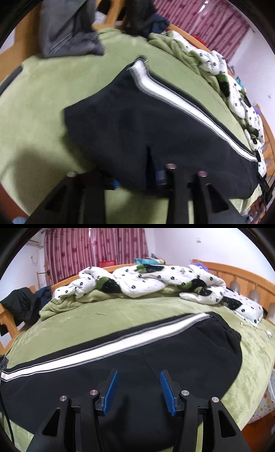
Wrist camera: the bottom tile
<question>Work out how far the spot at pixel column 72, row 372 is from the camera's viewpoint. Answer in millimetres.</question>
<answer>The spot at pixel column 72, row 372 sits about 198 mm away.</answer>
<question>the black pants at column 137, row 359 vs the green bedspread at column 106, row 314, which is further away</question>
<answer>Probably the green bedspread.</answer>
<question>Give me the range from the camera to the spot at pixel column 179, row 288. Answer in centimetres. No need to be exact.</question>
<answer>The spot at pixel column 179, row 288 sits about 59 cm away.</answer>
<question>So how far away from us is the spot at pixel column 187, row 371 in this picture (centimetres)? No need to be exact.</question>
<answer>The depth is 19 cm.</answer>
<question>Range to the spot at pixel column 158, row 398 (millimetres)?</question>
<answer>Looks like 156 mm.</answer>
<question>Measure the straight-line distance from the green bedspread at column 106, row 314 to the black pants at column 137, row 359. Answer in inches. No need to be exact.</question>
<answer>Just about 12 in.</answer>
